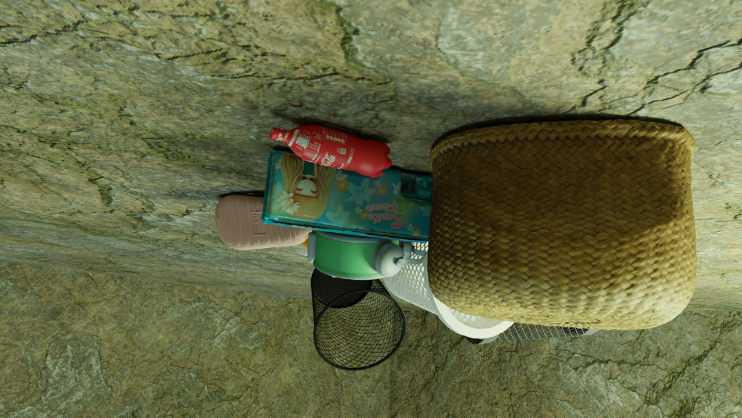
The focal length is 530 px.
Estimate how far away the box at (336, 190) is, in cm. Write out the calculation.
Endpoints: (264, 186), (431, 207)
Actual size ~ 21.8 cm
Size in the image = sqrt((431 - 264)**2 + (207 - 186)**2) = 168 px
Depth = focal length * actual size / size in the image = 530 * 21.8 / 168 = 68.8 cm
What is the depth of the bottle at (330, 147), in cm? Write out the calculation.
Endpoints: (270, 132), (391, 164)
Actual size ~ 14.0 cm
Size in the image = sqrt((391 - 270)**2 + (164 - 132)**2) = 125 px
Depth = focal length * actual size / size in the image = 530 * 14.0 / 125 = 59.4 cm
